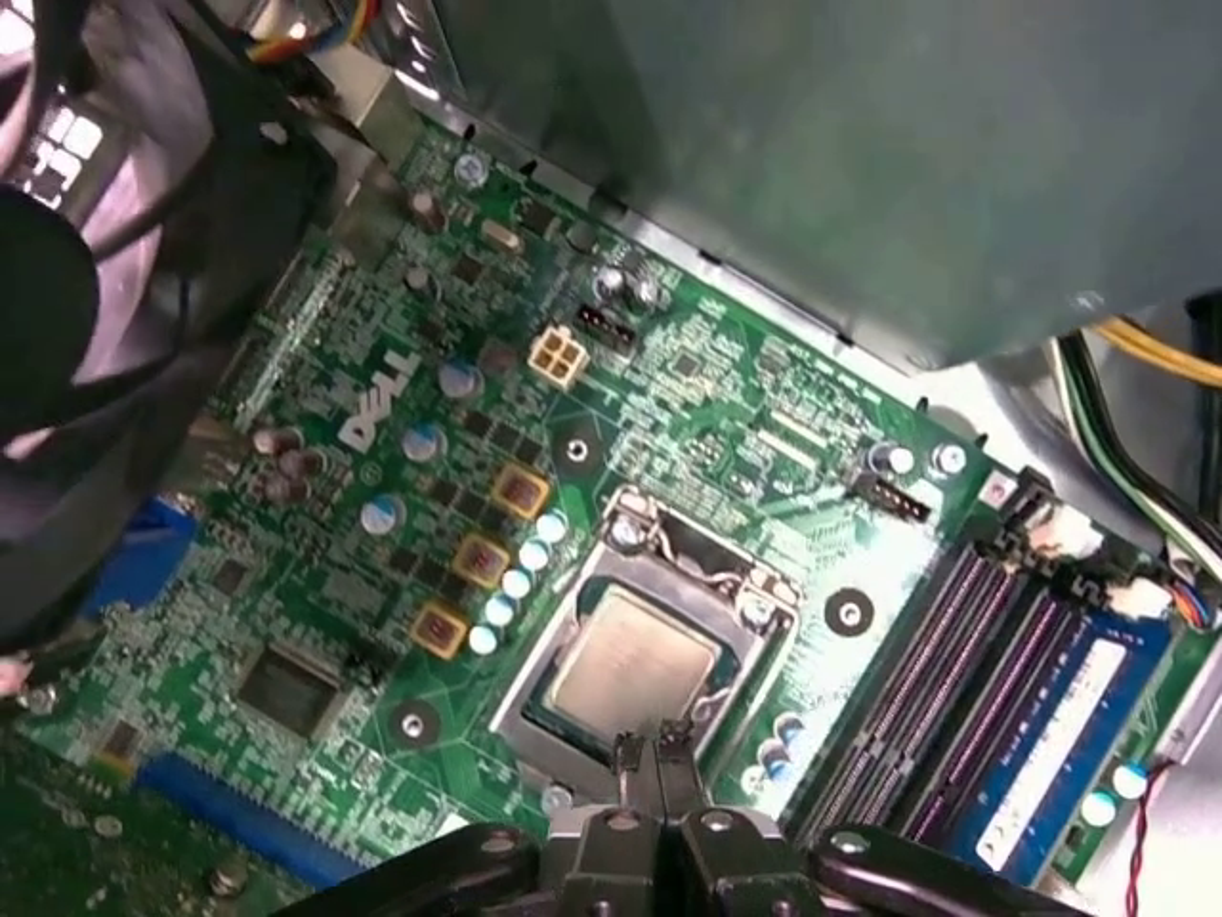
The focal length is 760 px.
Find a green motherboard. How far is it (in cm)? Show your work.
Position in the image: (451, 405)
Opposite edges: (362, 864), (705, 286)
Span in pixels = √((705 − 362)² + (864 − 286)²) = 672 px
Physical span ≈ 15.9 cm
Depth = focal length × physical span / span in pixels = 760 × 15.9 / 672 = 18.0 cm
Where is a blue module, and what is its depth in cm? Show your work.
Position in the image: (1028, 797)
Opposite edges: (1024, 718), (1102, 763)
Span in pixels = √((1102 − 1024)² + (763 − 718)²) = 90 px
Physical span ≈ 1.9 cm
Depth = focal length × physical span / span in pixels = 760 × 1.9 / 90 = 16.0 cm
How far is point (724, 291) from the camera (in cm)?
18.6
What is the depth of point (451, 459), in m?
0.179
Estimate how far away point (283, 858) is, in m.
0.166
